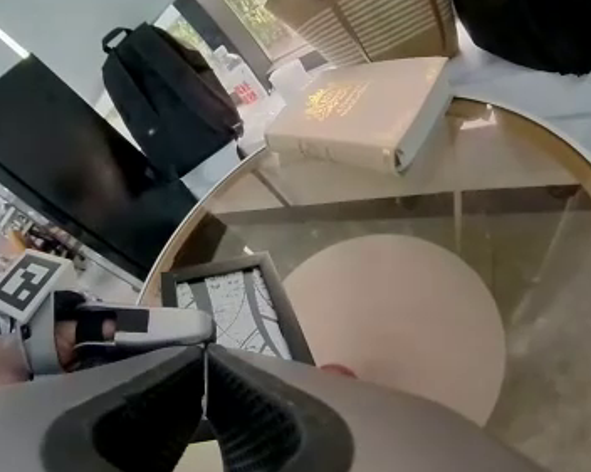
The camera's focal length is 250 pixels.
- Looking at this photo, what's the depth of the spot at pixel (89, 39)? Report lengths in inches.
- 23.5 inches
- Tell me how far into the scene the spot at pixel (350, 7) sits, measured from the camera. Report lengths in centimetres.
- 37.2 centimetres
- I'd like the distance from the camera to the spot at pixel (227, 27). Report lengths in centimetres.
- 63.6 centimetres
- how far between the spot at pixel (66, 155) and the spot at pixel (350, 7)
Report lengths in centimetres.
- 88.7 centimetres
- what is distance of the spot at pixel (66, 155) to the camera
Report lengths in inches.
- 22.7 inches
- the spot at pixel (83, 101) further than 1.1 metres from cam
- no
